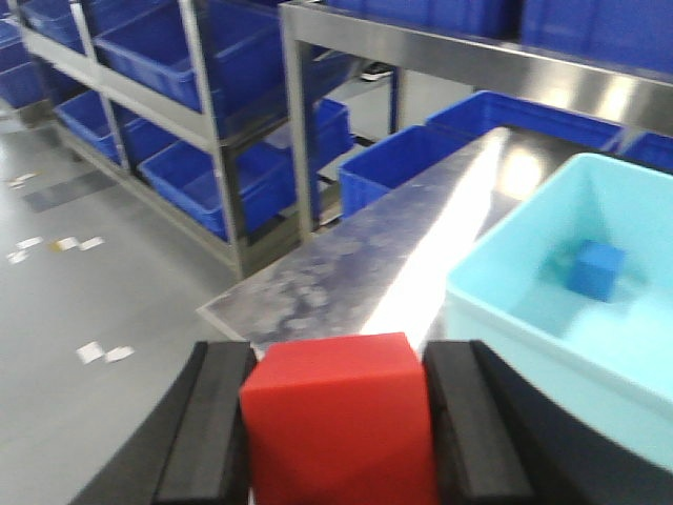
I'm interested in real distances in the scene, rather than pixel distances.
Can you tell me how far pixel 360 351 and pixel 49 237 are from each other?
205.1cm

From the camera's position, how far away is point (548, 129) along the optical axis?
140.7cm

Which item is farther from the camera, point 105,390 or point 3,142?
point 3,142

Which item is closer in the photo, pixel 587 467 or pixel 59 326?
pixel 587 467

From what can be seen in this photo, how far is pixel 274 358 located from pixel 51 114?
259.3 cm

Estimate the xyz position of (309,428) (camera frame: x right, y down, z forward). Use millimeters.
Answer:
(-5, 36, 96)

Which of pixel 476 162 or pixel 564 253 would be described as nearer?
pixel 564 253

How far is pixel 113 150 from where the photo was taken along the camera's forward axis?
1.913 m

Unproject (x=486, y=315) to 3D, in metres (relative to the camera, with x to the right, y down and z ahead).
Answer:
(0.087, 0.046, 0.300)

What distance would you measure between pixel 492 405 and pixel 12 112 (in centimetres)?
270.8

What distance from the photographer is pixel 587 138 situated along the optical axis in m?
1.346

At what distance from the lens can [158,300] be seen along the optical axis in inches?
62.84

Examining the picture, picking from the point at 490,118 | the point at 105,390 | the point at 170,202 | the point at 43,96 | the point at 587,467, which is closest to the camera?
the point at 587,467

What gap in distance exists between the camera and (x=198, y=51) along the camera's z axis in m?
1.159

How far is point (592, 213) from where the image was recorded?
47.0 centimetres

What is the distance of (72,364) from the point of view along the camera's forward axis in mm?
1405

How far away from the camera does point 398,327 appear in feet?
1.383

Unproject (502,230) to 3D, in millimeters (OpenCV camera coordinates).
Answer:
(114, -3, 357)

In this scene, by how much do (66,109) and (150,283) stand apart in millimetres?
927

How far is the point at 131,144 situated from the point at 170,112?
51.1 cm

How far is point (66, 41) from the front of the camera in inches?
68.94

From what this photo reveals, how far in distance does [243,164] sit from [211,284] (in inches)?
16.18

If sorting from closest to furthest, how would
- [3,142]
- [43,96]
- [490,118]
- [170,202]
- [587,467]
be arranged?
[587,467] < [490,118] < [170,202] < [43,96] < [3,142]
